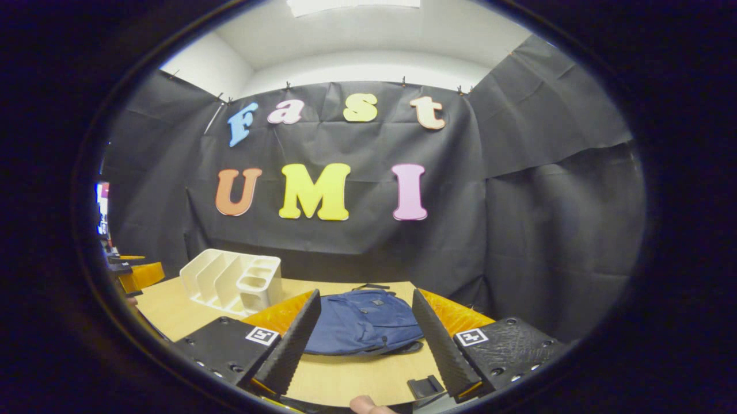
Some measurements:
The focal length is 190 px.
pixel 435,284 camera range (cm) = 89
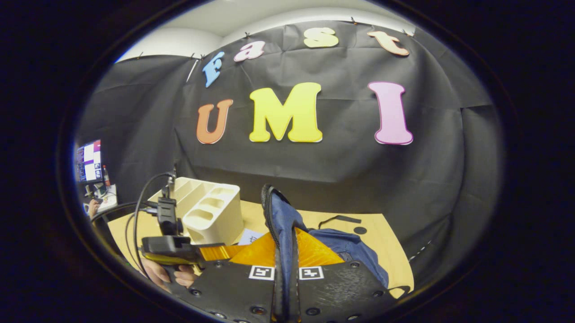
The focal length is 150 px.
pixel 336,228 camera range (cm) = 54
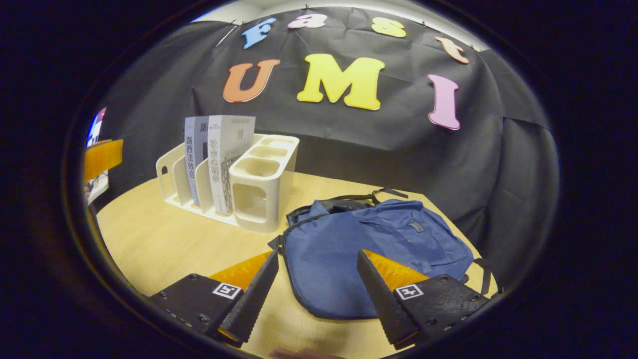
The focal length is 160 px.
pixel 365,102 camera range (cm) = 55
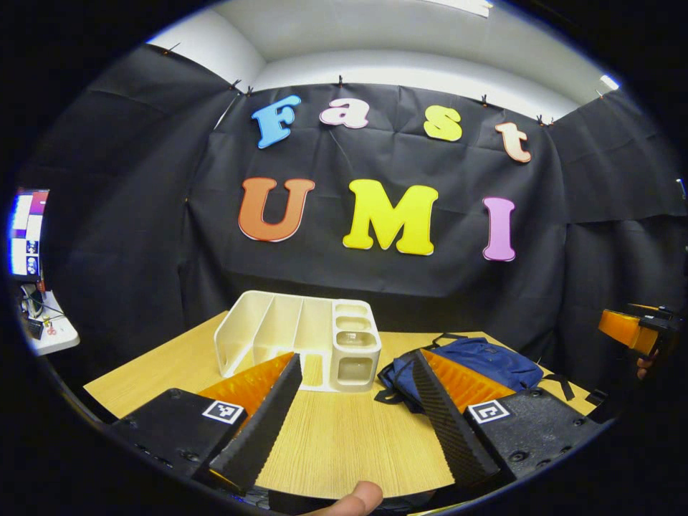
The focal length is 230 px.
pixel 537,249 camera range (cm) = 64
